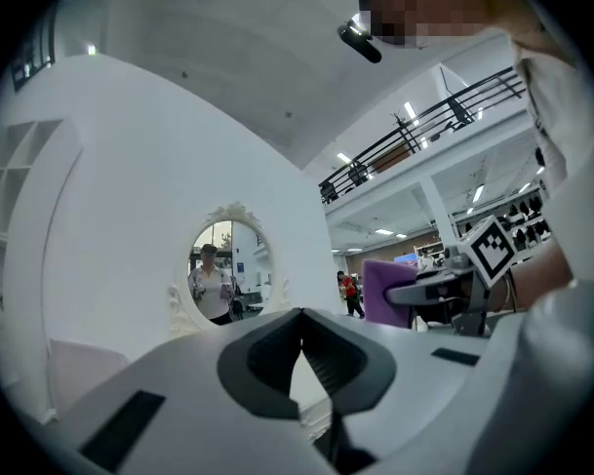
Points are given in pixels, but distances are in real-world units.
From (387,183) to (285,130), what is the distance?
3.410m

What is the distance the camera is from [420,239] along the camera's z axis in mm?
5224

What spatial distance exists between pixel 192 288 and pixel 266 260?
41.6 centimetres

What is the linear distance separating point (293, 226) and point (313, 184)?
0.601 m

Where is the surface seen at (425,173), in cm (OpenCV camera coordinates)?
(210.0, -104.2, 183.3)

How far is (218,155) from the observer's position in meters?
0.820

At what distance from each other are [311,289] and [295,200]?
67.1 cm

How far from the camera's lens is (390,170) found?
2.256 metres

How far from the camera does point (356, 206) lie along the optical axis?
2955 mm

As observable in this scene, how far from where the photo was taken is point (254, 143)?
1044 mm

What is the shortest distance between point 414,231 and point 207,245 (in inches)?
287.35

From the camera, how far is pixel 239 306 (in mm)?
700

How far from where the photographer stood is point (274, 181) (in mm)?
1050

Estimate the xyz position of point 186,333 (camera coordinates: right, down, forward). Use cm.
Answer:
(-46.9, 41.2, 47.5)

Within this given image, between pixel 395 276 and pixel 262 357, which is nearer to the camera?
pixel 262 357

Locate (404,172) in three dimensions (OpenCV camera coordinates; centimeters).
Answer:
(186.8, -113.2, 210.5)

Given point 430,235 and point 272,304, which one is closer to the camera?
point 272,304

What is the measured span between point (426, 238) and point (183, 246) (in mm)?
7518

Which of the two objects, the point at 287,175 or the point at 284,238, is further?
the point at 287,175

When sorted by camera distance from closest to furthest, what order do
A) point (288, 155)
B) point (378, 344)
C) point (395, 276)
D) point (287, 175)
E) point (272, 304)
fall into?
1. point (378, 344)
2. point (395, 276)
3. point (272, 304)
4. point (287, 175)
5. point (288, 155)

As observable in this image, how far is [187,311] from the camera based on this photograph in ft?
1.674

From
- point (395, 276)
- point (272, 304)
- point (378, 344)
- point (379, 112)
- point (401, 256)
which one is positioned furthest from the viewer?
point (401, 256)

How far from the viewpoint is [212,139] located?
81.5 centimetres
